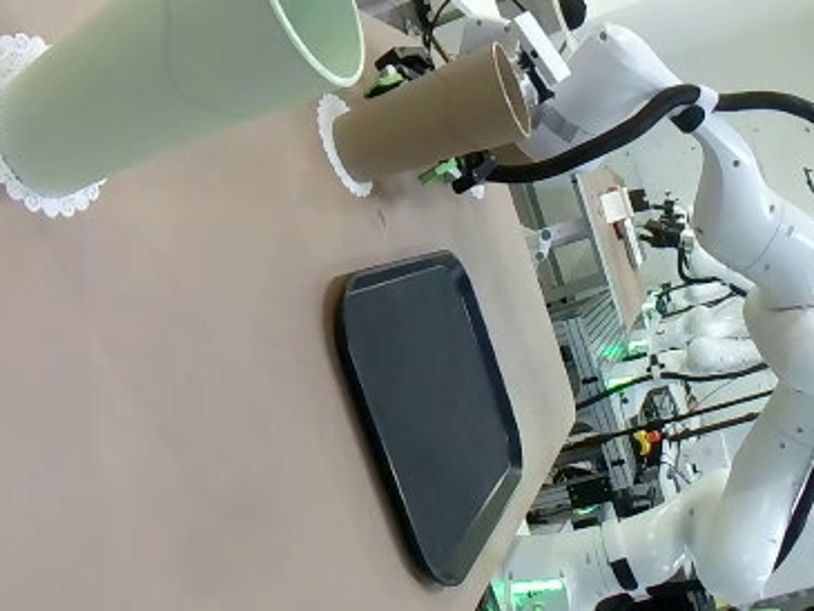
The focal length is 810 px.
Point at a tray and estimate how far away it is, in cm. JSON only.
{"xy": [429, 404], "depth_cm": 75.4}
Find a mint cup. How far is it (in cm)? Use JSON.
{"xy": [188, 45], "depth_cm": 26.5}
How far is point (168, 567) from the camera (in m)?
0.348
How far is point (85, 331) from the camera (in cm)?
33.4
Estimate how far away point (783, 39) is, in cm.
483.2
